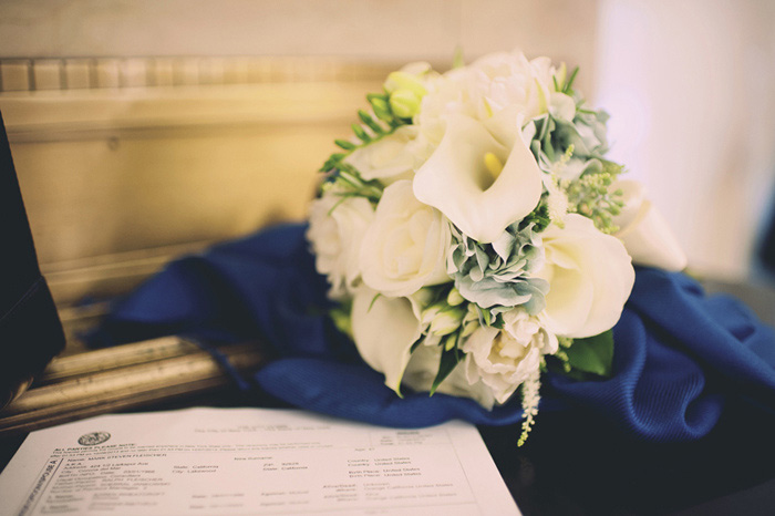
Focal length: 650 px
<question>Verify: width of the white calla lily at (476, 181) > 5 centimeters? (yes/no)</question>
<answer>yes</answer>
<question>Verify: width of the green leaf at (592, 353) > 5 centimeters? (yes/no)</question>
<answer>no</answer>
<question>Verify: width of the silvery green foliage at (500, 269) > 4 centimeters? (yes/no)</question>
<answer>yes</answer>
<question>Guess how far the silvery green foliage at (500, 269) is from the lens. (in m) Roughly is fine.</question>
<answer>Depth: 0.41 meters.</answer>
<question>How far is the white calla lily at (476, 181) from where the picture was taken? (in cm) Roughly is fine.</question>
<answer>Around 44 centimeters.</answer>
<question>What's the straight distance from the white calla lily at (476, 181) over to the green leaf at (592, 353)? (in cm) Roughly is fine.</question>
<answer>About 15 centimeters.</answer>
